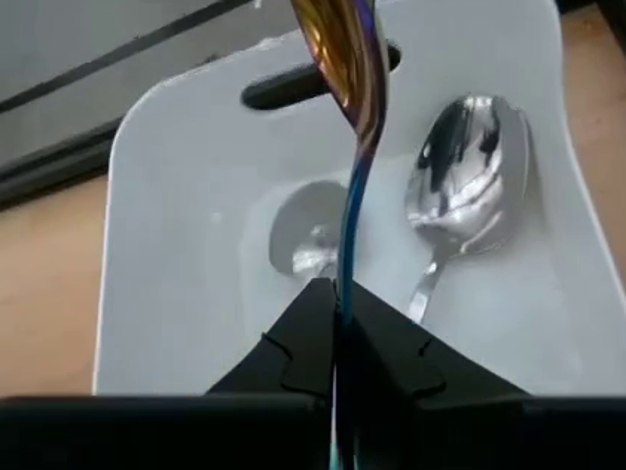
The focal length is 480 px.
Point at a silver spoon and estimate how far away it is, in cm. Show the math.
Position in the image: (470, 168)
Opposite edges: (432, 293), (497, 97)
Span in pixels = sqrt((497 - 432)**2 + (293 - 97)**2) = 206 px
Physical span ~ 7.2 cm
Depth = focal length * physical span / span in pixels = 480 * 7.2 / 206 = 16.8 cm
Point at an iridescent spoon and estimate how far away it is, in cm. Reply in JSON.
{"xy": [335, 39], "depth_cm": 9.0}
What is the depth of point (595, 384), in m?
0.139
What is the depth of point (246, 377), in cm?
6.2
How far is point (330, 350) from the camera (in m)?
0.071
